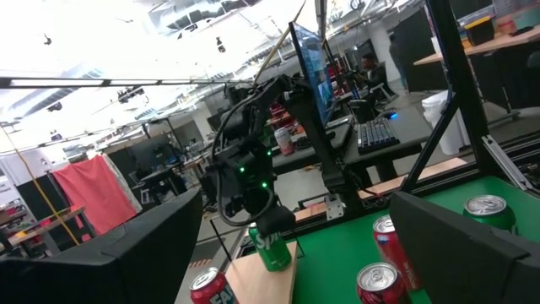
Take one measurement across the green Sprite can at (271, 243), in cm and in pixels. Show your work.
True size ~ 6.1 cm
Edge pixels: (258, 251), (282, 238)
Size in pixels = sqrt((282 - 258)**2 + (251 - 238)**2) = 27 px
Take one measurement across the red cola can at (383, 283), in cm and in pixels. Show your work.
True size ~ 5.9 cm
Edge pixels: (357, 283), (403, 283)
Size in pixels = 403 - 357 = 46 px
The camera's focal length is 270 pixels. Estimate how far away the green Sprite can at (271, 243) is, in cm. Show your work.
Distance from the camera = focal length * true size / size in pixels = 270 * 6.1 / 27 = 61.0 cm
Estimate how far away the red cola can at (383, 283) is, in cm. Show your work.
Distance from the camera = focal length * true size / size in pixels = 270 * 5.9 / 46 = 34.6 cm
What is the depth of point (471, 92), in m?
0.667
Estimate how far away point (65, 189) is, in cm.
459.6
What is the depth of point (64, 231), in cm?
367.3
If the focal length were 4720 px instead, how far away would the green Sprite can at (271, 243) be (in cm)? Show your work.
Distance from the camera = focal length * true size / size in pixels = 4720 * 6.1 / 27 = 1066.4 cm
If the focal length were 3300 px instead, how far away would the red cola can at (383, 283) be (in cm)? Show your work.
Distance from the camera = focal length * true size / size in pixels = 3300 * 5.9 / 46 = 423.3 cm
